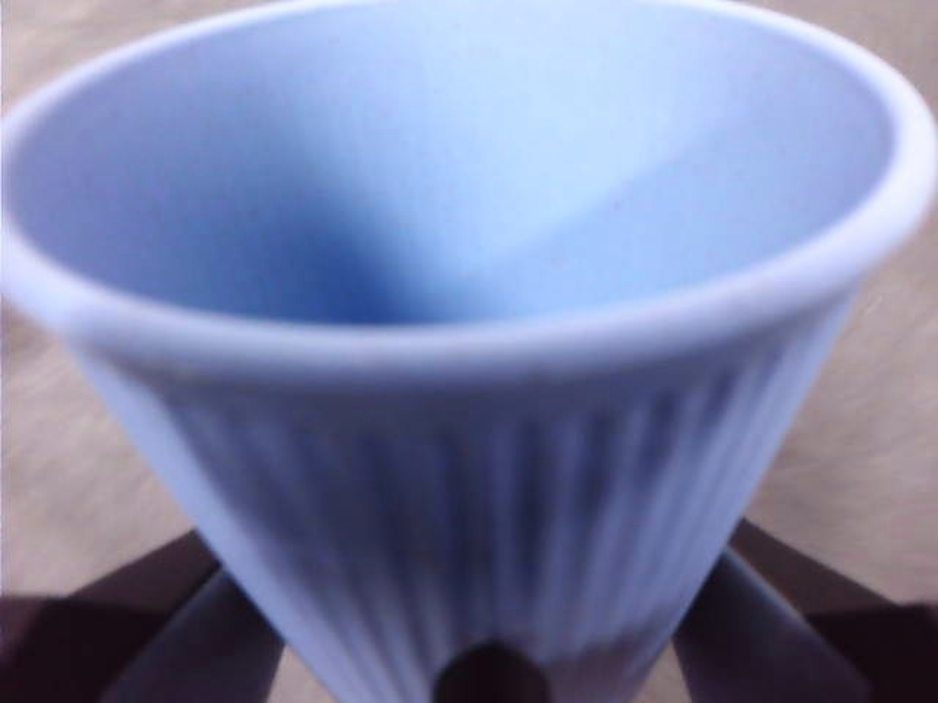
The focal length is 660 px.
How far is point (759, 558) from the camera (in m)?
0.104
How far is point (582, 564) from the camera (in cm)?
6.3
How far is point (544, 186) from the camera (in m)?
0.112
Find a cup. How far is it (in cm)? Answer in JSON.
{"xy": [484, 368], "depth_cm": 4.8}
